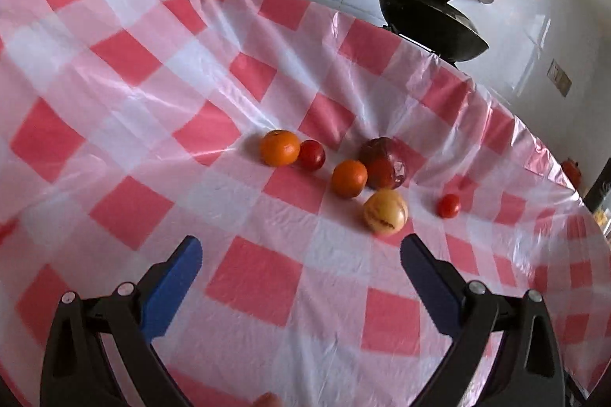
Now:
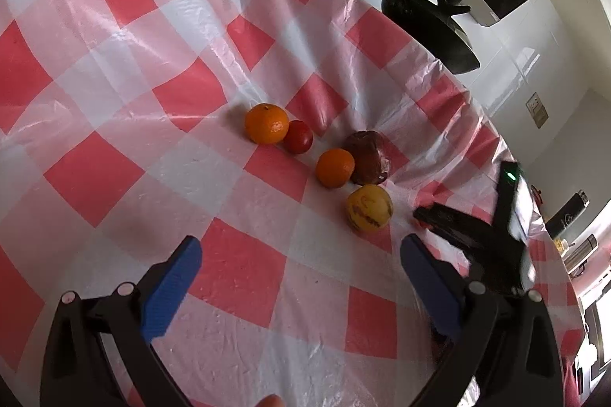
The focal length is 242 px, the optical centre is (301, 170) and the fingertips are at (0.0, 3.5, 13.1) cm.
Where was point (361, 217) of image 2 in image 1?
[375, 222]
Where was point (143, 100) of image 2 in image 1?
[166, 144]
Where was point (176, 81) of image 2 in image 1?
[191, 123]
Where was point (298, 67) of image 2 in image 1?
[302, 90]
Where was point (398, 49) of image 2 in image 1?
[391, 53]
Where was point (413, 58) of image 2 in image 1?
[407, 58]
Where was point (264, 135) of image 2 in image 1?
[277, 158]
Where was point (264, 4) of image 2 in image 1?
[260, 38]
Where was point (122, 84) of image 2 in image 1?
[144, 134]
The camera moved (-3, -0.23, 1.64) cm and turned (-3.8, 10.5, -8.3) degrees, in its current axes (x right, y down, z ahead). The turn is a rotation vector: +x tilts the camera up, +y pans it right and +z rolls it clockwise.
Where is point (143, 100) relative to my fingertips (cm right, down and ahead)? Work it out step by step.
Same point in image 1: (166, 144)
Lens distortion: too large to triangulate
Estimated depth ≈ 14.6 cm
Right of the camera ≈ -11.8 cm
Down from the camera ≈ -5.2 cm
From the fingertips = (right, down, depth) - fingertips = (-11.8, -5.2, 14.6) - (0.0, 3.5, 13.1) = (-11.8, -8.7, 1.5) cm
Between the fingers? no
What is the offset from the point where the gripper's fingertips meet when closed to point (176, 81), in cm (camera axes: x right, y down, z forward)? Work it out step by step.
Same point in image 1: (191, 123)
Lens distortion: too large to triangulate
Estimated depth ≈ 15.7 cm
Right of the camera ≈ -9.5 cm
Down from the camera ≈ -6.8 cm
From the fingertips = (right, down, depth) - fingertips = (-9.5, -6.8, 15.7) - (0.0, 3.5, 13.1) = (-9.5, -10.3, 2.6) cm
Between the fingers? no
